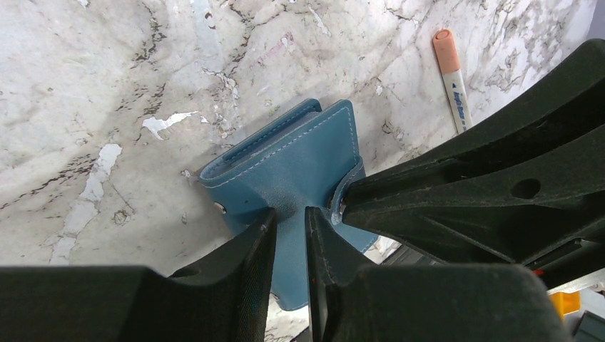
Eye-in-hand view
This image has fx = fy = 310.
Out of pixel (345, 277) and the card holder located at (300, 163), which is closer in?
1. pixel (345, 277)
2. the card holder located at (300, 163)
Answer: 1.
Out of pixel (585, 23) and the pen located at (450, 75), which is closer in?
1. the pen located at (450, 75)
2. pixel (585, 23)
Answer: 1.
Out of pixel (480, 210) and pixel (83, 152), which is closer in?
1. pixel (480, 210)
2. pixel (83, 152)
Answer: 2.
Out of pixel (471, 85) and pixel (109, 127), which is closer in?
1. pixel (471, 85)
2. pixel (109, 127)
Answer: 2.
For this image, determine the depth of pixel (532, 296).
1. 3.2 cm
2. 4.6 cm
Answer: 1.
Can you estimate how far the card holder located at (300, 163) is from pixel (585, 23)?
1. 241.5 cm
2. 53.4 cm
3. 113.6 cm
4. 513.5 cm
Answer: 2.
